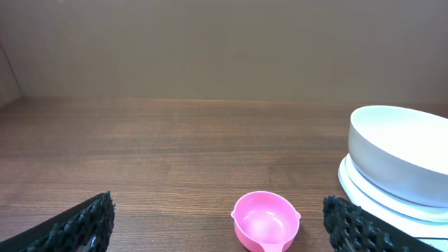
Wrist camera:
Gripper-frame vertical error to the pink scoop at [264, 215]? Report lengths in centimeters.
down: 15.6 cm

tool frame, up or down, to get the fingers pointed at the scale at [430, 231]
down

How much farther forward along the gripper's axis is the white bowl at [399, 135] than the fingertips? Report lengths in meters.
0.246 m

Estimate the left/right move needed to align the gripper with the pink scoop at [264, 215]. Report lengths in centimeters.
right: 5.1 cm

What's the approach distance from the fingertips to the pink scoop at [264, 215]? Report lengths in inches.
5.4 in

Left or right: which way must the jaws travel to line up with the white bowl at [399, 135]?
right

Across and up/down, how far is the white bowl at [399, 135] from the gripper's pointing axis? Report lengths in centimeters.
right: 27.8 cm / down: 9.8 cm

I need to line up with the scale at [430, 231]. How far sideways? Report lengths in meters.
right: 0.236 m

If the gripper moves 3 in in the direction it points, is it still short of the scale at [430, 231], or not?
yep

